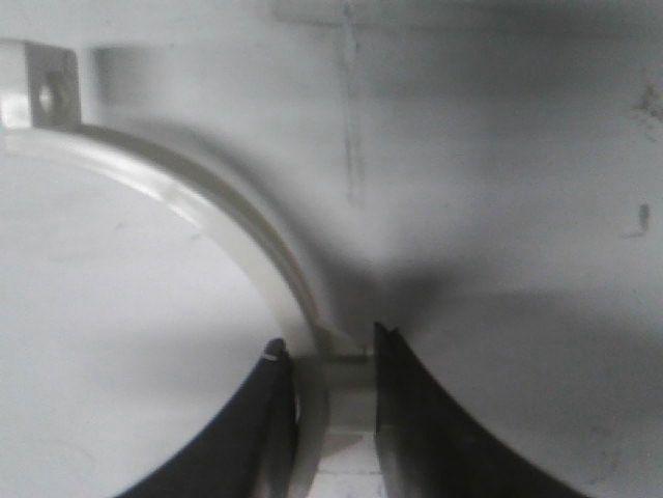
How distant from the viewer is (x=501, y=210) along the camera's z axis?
12.5 centimetres

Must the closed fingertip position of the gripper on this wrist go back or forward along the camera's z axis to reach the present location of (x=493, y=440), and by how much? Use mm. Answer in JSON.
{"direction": "back", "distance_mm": 43}

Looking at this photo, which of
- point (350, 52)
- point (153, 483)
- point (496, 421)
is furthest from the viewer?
point (496, 421)

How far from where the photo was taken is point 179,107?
0.404 ft

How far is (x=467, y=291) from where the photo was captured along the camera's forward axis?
131 millimetres

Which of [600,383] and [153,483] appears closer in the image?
[153,483]

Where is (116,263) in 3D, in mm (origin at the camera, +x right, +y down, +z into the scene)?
(-56, 7, 135)

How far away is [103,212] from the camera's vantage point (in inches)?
5.19

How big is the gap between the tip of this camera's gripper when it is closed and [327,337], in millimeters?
9

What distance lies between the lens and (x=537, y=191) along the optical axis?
124mm

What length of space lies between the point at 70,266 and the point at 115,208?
0.021 metres

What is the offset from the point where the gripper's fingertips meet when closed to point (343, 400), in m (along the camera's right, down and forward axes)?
(0.000, 0.004, -0.003)

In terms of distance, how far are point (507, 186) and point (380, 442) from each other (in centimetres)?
7.1

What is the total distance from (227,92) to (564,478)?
0.451 feet

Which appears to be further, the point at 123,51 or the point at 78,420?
the point at 78,420

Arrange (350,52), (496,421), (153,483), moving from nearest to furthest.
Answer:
1. (153,483)
2. (350,52)
3. (496,421)

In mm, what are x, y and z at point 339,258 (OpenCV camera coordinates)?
(3, 6, 131)

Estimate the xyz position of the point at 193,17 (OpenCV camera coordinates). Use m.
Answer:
(-0.031, -0.050, 0.118)

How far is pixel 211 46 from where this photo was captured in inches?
4.68

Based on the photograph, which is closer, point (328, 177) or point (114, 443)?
point (328, 177)

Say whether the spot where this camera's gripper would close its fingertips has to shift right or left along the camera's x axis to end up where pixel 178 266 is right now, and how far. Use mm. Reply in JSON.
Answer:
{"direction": "left", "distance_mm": 42}

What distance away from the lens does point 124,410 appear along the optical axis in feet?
0.483

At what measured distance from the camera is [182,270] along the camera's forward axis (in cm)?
13.5

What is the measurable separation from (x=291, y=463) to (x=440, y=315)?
0.074m

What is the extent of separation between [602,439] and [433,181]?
0.281 ft

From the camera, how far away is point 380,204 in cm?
12.7

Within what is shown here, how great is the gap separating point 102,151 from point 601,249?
0.383 ft
